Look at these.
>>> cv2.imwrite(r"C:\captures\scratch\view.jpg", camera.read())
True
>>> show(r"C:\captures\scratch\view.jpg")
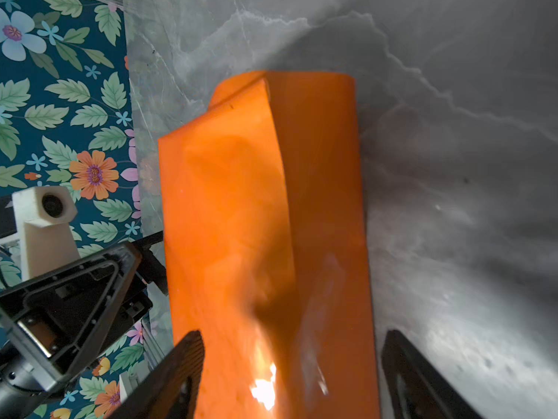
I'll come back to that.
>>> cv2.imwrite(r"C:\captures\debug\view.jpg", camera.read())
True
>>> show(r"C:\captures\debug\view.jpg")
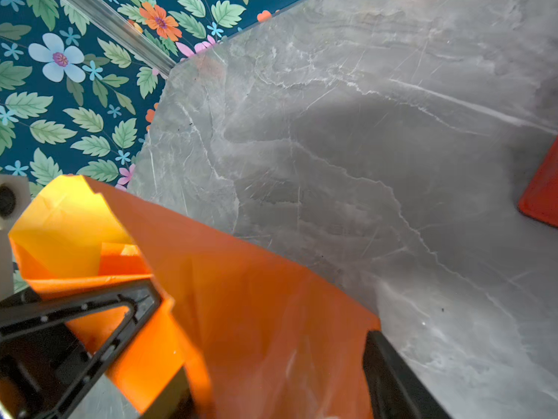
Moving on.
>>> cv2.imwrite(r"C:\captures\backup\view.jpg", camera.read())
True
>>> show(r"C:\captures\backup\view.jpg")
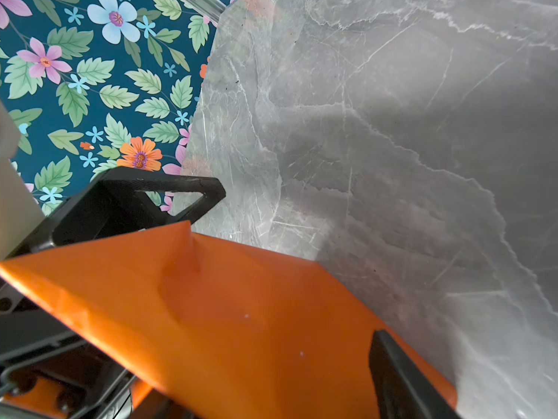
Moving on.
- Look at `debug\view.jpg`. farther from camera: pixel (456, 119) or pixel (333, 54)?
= pixel (333, 54)
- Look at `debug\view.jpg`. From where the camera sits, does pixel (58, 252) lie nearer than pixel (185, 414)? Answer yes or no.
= No.
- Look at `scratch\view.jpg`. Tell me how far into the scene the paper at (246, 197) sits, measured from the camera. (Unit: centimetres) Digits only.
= 10.5
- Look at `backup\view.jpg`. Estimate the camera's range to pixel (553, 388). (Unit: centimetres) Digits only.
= 11.1
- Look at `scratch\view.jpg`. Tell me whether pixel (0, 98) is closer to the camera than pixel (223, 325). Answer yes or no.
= No.
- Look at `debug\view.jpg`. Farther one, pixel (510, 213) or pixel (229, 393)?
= pixel (510, 213)
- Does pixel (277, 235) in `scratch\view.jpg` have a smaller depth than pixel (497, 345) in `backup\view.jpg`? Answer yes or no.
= Yes.
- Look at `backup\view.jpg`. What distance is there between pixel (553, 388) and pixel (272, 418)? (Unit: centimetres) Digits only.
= 13.7
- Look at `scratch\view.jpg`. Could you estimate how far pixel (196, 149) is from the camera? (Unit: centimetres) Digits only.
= 12.2
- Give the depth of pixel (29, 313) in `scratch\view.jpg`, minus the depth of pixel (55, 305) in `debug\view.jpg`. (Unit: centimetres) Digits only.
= 3.7
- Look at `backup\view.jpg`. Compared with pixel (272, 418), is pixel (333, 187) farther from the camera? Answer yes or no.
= Yes.
